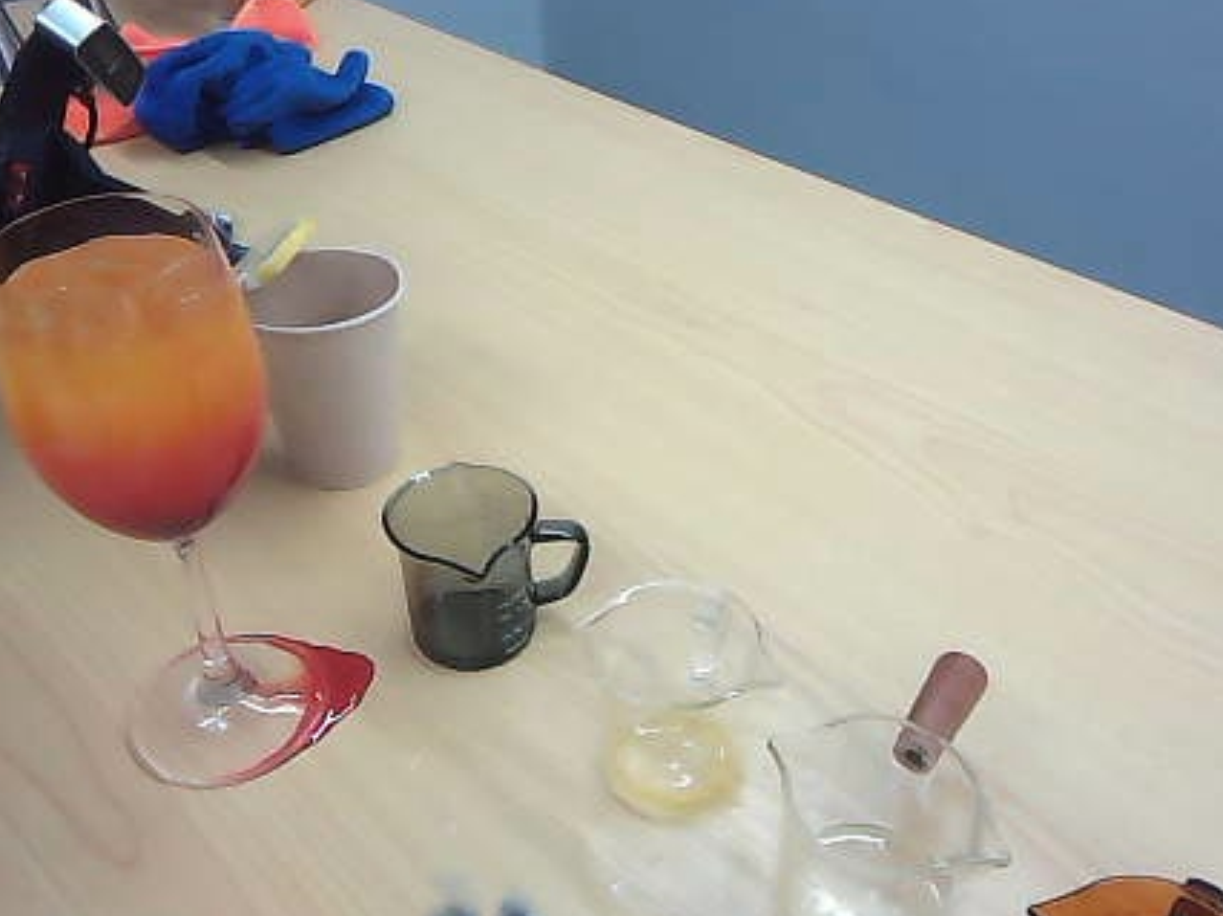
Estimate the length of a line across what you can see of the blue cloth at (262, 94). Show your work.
Real span ≈ 7.8 cm
Endpoints: (261, 147), (264, 32)
Span in the image = √((264 - 261)² + (147 - 32)²) = 115 px
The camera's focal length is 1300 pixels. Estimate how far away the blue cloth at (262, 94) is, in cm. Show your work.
Depth = focal length · real span / span in the image = 1300 · 7.8 / 115 = 88.2 cm
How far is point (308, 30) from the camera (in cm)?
107.9
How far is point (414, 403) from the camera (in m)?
0.666
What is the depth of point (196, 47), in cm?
91.3
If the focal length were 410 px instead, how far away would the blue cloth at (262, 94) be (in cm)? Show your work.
Depth = focal length · real span / span in the image = 410 · 7.8 / 115 = 27.8 cm
